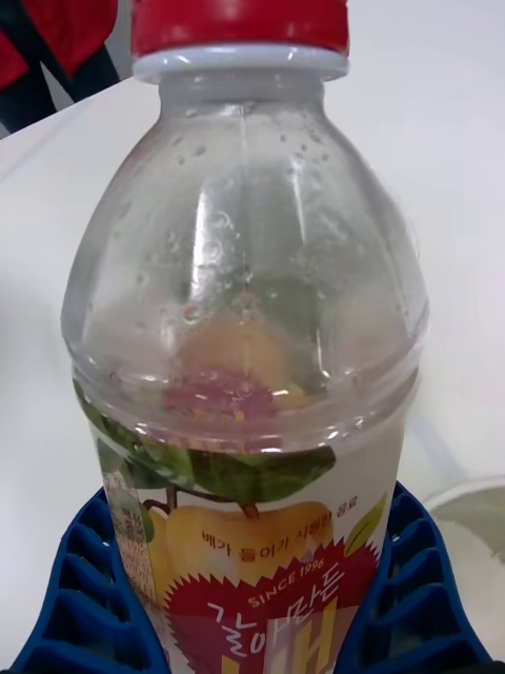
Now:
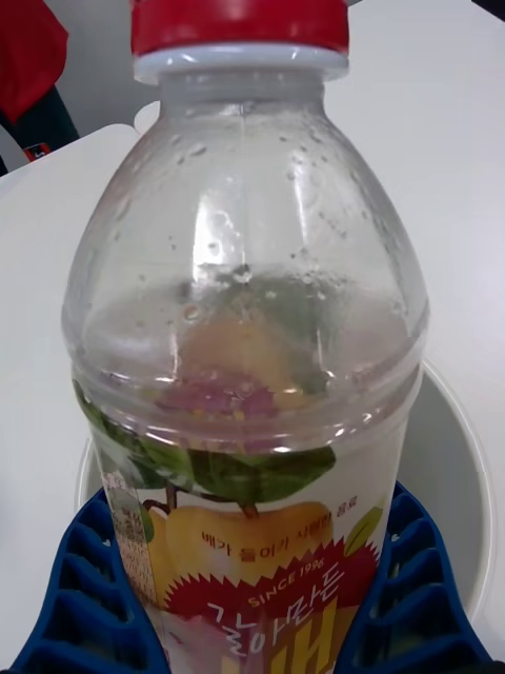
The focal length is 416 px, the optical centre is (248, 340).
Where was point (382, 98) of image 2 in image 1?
[405, 33]
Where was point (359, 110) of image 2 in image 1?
[382, 44]
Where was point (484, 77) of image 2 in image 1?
out of view
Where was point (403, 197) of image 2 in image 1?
[414, 119]
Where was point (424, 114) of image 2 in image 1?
[443, 46]
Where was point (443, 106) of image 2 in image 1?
[462, 39]
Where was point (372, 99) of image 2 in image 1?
[396, 34]
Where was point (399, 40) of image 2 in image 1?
out of view
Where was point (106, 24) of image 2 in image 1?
out of view
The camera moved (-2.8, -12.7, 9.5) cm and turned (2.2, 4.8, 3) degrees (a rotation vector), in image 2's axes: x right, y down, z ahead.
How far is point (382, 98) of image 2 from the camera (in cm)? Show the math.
Same point in image 1: (405, 33)
Lens distortion: too large to triangulate
Depth ≈ 62.3 cm
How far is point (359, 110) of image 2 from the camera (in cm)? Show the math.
Same point in image 1: (382, 44)
Lens distortion: too large to triangulate
Depth ≈ 61.7 cm
